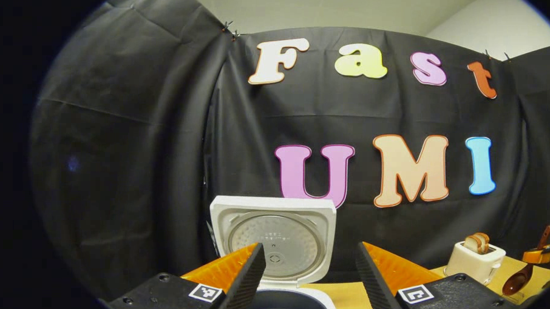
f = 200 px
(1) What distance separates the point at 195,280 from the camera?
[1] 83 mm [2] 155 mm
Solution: 1
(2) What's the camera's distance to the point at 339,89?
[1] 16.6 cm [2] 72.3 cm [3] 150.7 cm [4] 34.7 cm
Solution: 2
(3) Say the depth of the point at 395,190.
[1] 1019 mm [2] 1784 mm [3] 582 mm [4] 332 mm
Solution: 3
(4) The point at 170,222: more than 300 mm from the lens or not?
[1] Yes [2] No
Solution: 1
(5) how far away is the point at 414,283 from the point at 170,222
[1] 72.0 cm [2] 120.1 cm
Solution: 1
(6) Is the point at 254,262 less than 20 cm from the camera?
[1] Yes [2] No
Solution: 1
